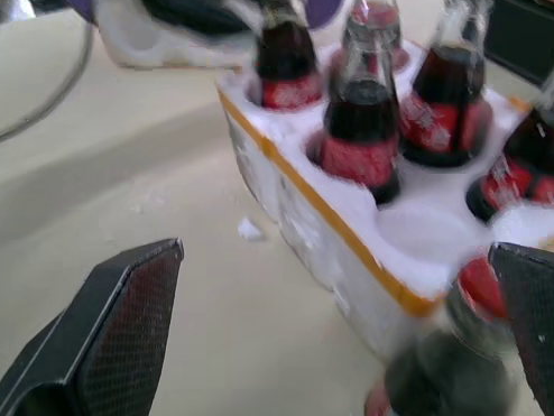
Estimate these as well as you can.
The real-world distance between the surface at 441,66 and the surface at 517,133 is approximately 6.8 cm.
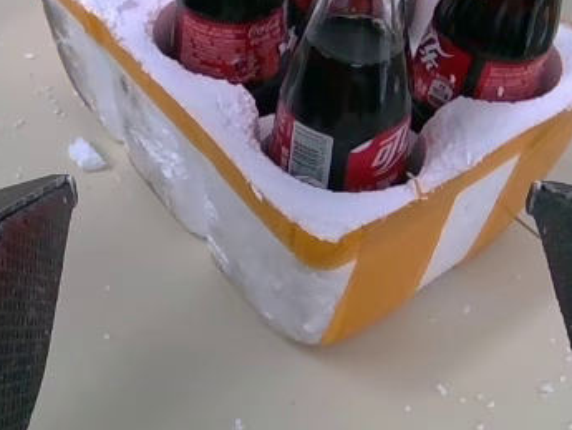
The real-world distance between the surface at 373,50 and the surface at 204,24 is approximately 8.2 cm.
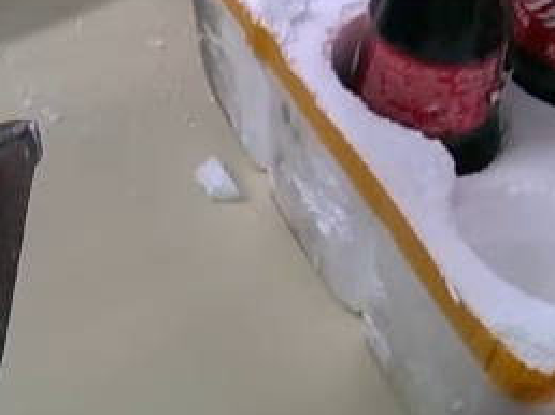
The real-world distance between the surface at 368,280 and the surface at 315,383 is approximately 5.2 cm.
